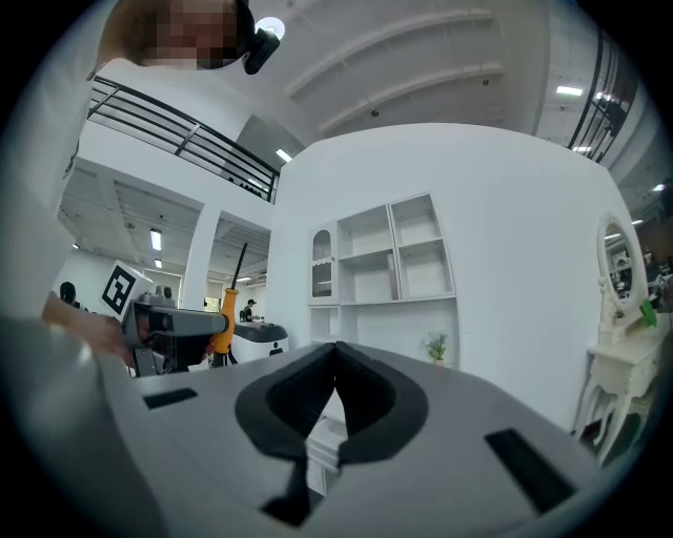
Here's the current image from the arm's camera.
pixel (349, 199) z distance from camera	4.8 ft
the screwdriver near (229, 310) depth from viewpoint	0.6 ft
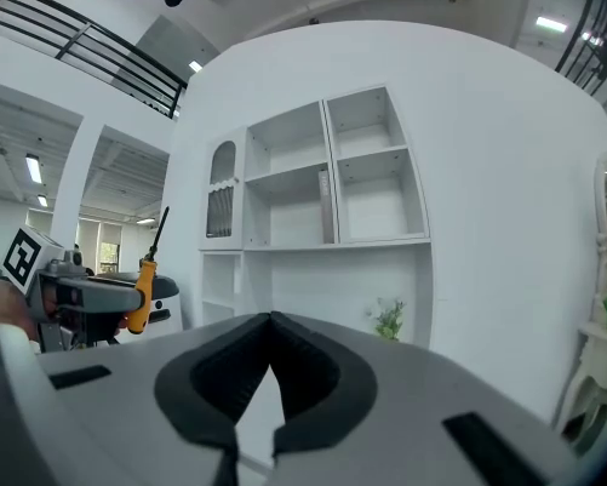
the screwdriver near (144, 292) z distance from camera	0.5 ft
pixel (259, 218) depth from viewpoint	2.9 ft
